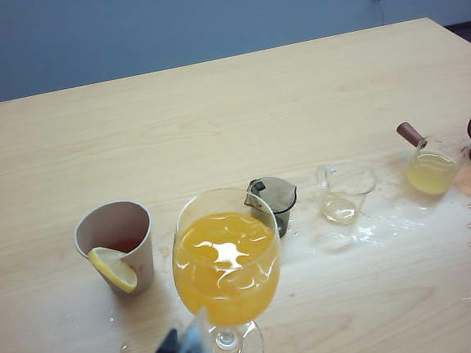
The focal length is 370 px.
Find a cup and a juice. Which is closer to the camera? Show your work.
Cup: at (345, 183), depth ≈ 52.6 cm
Juice: at (225, 261), depth ≈ 24.6 cm
Depths: 24.6 < 52.6
Answer: juice
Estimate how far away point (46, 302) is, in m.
0.418
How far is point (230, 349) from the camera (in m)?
0.376
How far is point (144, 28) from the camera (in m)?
1.734
